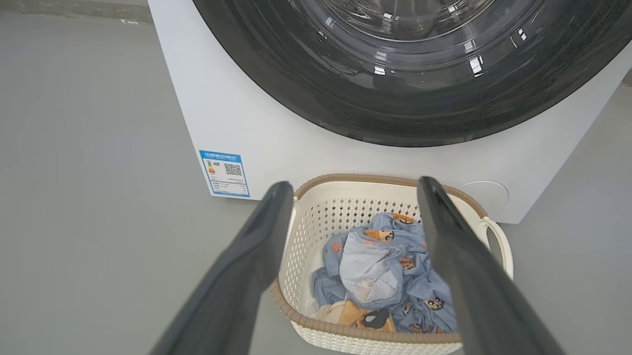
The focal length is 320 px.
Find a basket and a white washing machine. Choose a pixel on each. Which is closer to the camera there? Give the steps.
Basket: at (340, 198), depth: about 49.4 cm
White washing machine: at (400, 42), depth: about 39.8 cm
Compare the depths: 39.8 < 49.4
Answer: white washing machine
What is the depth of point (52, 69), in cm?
82.3
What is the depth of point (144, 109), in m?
0.741
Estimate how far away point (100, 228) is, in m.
0.504
